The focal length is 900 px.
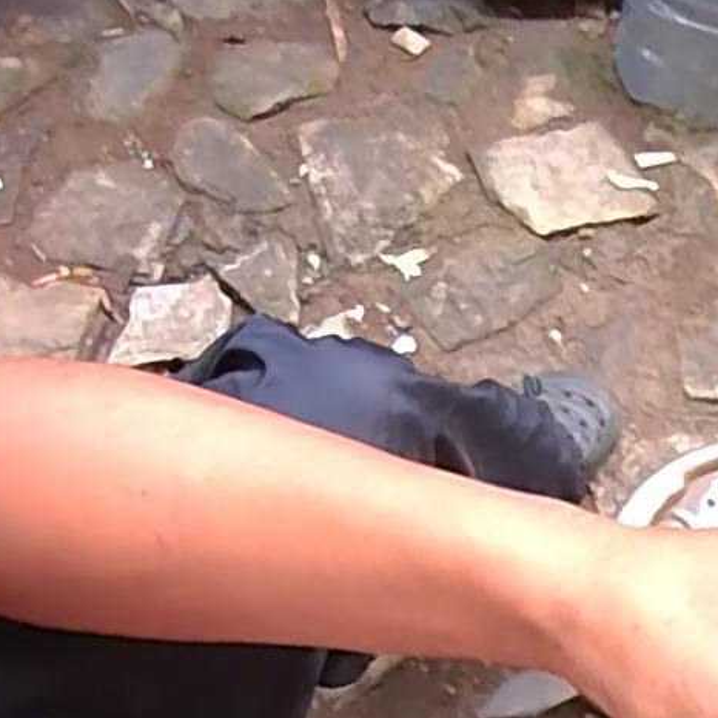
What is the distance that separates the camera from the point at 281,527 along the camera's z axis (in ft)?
0.90

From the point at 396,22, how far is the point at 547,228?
366 mm

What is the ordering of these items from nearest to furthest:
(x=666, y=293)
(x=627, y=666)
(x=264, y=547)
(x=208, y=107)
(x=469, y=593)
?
(x=627, y=666), (x=469, y=593), (x=264, y=547), (x=666, y=293), (x=208, y=107)

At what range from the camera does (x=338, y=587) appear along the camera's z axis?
271mm

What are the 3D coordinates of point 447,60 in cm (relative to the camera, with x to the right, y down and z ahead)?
(11.2, -37.8, 109.9)

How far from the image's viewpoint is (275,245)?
96.1 centimetres

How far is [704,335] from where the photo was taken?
90.0cm

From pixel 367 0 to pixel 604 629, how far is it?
105.3 cm

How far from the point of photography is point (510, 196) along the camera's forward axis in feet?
3.24

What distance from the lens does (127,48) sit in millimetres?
1114

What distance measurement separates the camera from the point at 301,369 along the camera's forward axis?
1.244ft

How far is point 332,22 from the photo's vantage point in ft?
3.69

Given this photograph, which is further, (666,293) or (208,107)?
(208,107)

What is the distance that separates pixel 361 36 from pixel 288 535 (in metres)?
0.96

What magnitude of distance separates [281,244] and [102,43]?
376 millimetres

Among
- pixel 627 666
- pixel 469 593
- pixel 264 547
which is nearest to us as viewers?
pixel 627 666

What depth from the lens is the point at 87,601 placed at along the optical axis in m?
0.32

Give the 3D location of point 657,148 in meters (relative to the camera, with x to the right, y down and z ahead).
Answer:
(0.350, -0.247, 1.008)

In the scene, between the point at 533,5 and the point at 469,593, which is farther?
the point at 533,5

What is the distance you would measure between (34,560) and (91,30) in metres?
0.98

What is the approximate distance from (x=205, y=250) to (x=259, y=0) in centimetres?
38.6

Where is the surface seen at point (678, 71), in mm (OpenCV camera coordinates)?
(373, -335, 991)

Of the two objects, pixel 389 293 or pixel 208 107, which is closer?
pixel 389 293
